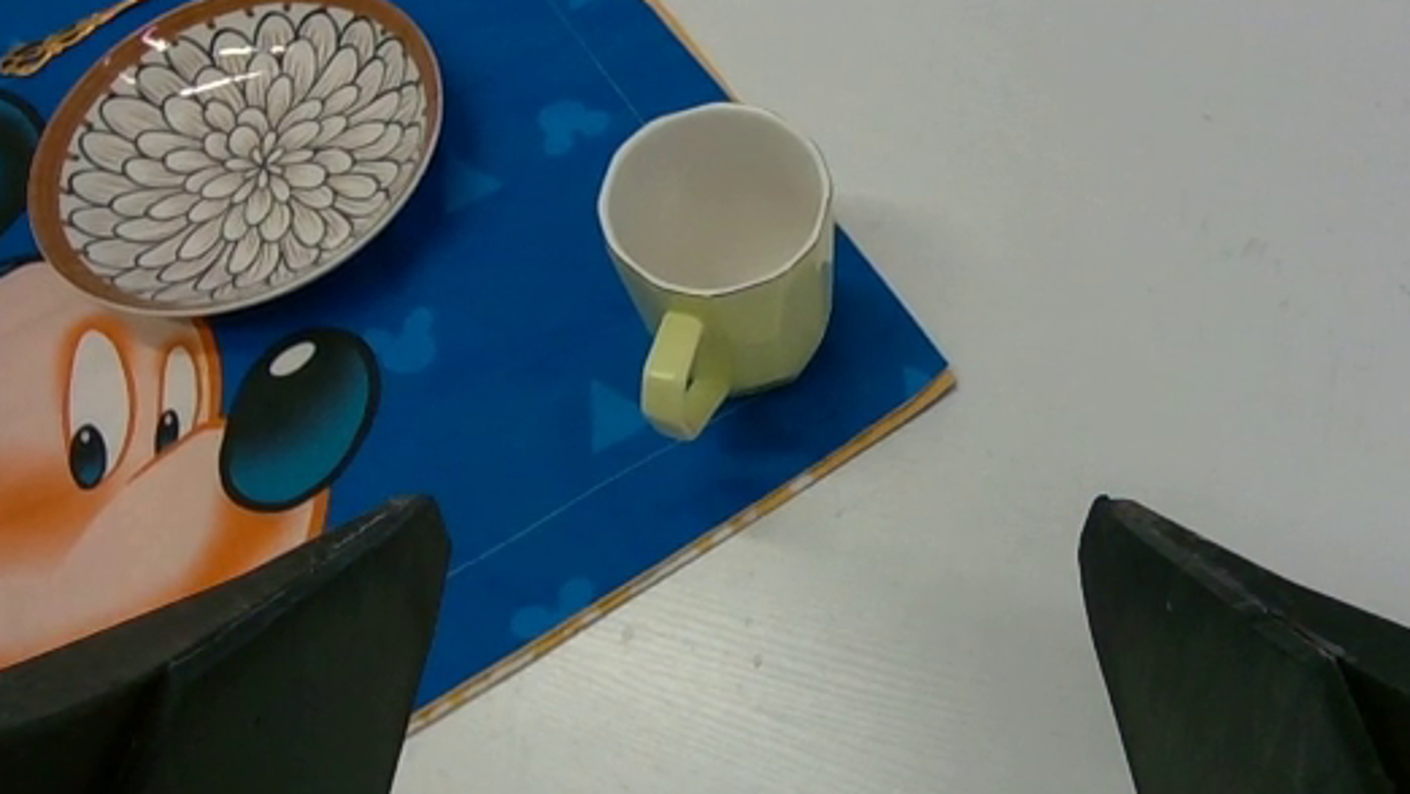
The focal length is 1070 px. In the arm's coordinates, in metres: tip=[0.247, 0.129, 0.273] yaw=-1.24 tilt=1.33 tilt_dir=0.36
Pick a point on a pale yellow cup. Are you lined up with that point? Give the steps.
Pale yellow cup: at (719, 236)
Going straight down, the gripper lands at: (833, 758)
Error right in the image ~ -0.038 m
Error up in the image ~ 0.194 m
Image right, in the arm's axes = (cos(yaw), sin(yaw)) = (cos(-1.24), sin(-1.24)) = (0.325, -0.946)
Image up, in the arm's axes = (-sin(yaw), cos(yaw)) = (0.946, 0.325)
Move = error right * image right + error up * image up = -0.038 * (0.325, -0.946) + 0.194 * (0.946, 0.325) = (0.171, 0.099) m
Goal = tip + move = (0.247, 0.129) + (0.171, 0.099) = (0.418, 0.228) m
Distance to move = sqrt(0.171**2 + 0.099**2) = 0.198 m
Lined up (within 0.02 m)? 0.198 >= 0.02, so no
